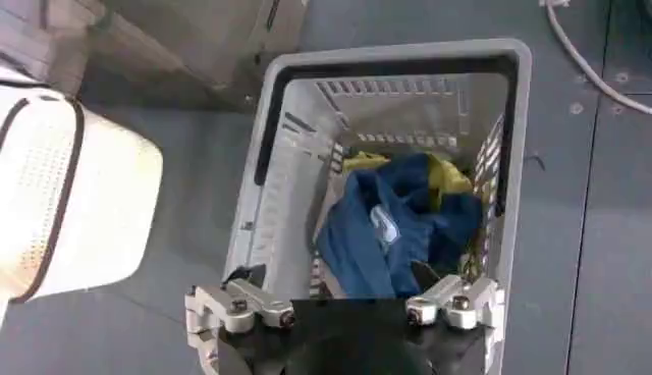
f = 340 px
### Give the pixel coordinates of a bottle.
I can't find the bottle in this picture.

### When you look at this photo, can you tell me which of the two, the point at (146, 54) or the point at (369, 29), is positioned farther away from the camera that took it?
I think the point at (369, 29).

